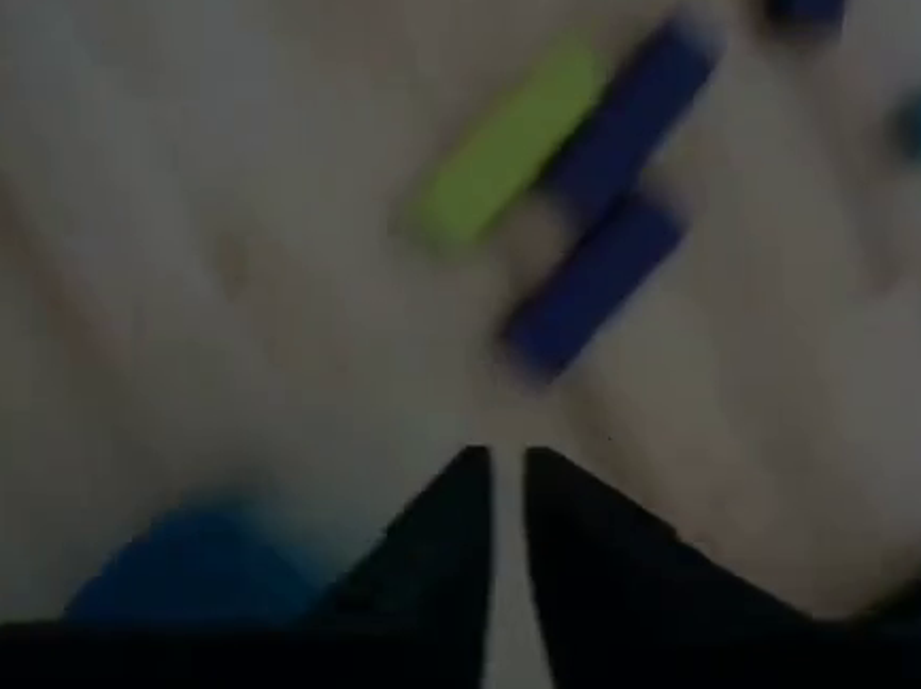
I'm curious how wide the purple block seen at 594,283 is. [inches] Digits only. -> 1
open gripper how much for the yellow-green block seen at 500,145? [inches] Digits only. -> 1
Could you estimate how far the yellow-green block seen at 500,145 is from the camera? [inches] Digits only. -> 9
